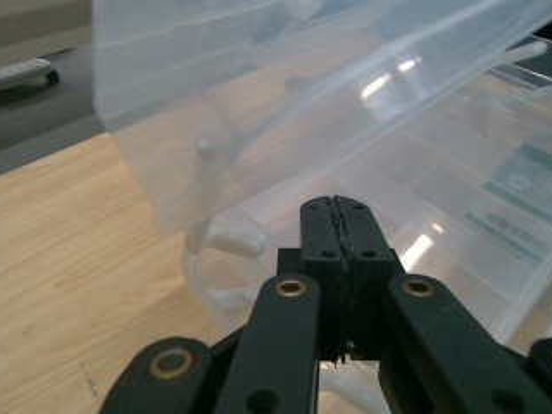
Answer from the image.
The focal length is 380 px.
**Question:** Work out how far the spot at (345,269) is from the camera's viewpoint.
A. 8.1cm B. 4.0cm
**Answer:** A

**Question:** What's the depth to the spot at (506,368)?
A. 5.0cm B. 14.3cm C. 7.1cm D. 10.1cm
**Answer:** A

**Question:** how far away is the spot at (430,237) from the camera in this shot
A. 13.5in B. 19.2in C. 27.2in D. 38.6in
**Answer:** A

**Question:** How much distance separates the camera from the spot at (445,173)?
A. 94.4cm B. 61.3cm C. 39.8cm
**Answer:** C

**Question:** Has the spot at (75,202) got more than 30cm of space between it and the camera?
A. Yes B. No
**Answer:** A

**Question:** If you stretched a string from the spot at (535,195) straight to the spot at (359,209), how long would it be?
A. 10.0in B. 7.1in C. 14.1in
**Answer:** C

